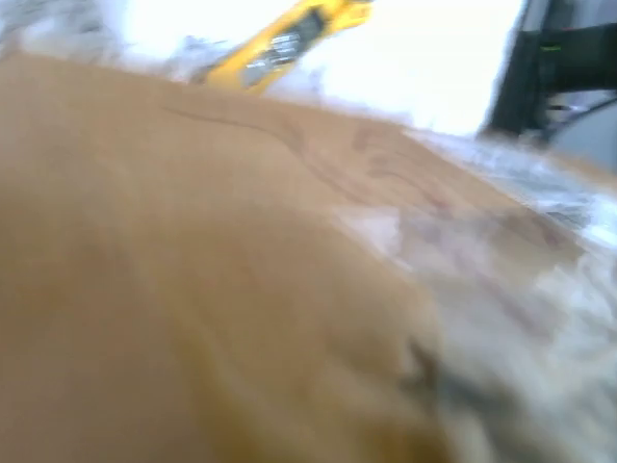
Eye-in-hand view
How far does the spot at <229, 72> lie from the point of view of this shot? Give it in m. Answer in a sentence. From the look of it, the spot at <229, 72> is 0.199 m from the camera.
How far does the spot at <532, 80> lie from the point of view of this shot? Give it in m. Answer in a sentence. From the look of it, the spot at <532, 80> is 0.419 m from the camera.
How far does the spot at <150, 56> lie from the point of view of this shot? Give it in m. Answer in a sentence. From the look of it, the spot at <150, 56> is 0.177 m from the camera.
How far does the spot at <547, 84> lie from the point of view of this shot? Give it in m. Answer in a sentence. From the look of it, the spot at <547, 84> is 0.425 m from the camera.
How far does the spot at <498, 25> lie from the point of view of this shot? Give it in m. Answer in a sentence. From the look of it, the spot at <498, 25> is 0.368 m from the camera.
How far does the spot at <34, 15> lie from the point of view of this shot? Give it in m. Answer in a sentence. From the look of it, the spot at <34, 15> is 0.149 m from the camera.
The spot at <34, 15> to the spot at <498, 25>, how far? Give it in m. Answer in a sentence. The straight-line distance between the spot at <34, 15> and the spot at <498, 25> is 0.368 m.
